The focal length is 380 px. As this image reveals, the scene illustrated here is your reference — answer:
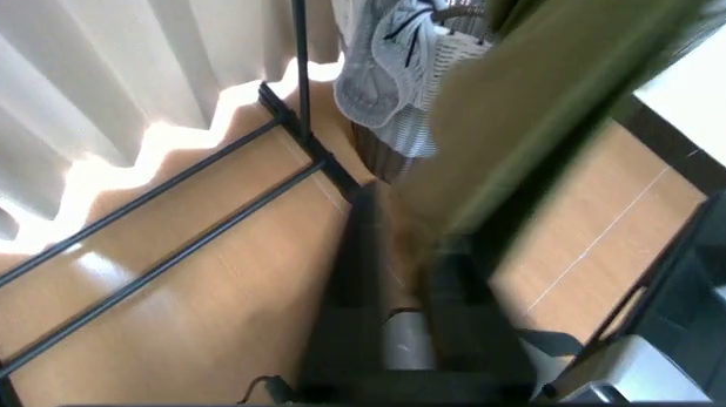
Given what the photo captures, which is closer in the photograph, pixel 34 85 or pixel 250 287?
pixel 34 85

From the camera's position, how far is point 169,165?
873 millimetres

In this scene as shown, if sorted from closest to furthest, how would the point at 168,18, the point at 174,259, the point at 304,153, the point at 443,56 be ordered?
the point at 443,56 → the point at 168,18 → the point at 174,259 → the point at 304,153

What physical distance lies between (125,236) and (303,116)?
1.507ft

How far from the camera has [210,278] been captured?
790 mm

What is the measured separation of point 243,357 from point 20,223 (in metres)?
0.520

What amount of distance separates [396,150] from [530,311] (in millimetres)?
475

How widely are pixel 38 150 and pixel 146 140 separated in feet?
0.633

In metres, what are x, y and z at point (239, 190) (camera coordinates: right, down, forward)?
(-0.285, -0.031, 0.875)

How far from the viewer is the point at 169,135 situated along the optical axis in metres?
0.869

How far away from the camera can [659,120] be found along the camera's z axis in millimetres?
1034

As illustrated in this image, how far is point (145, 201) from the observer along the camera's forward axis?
0.832 meters

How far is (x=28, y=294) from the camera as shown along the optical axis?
0.735 metres

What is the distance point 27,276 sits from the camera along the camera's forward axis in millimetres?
748

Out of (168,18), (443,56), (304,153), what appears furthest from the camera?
(304,153)

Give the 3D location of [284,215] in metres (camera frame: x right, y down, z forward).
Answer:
(-0.178, 0.025, 0.865)

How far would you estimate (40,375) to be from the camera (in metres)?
0.685

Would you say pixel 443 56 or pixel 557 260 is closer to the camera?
pixel 443 56

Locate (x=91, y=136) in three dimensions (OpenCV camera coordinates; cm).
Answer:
(-51.7, -12.7, 72.0)

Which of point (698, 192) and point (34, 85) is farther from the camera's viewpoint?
point (698, 192)

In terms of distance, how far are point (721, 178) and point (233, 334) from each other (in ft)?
4.169

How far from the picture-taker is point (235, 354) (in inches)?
29.18

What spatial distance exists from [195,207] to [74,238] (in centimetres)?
24.3
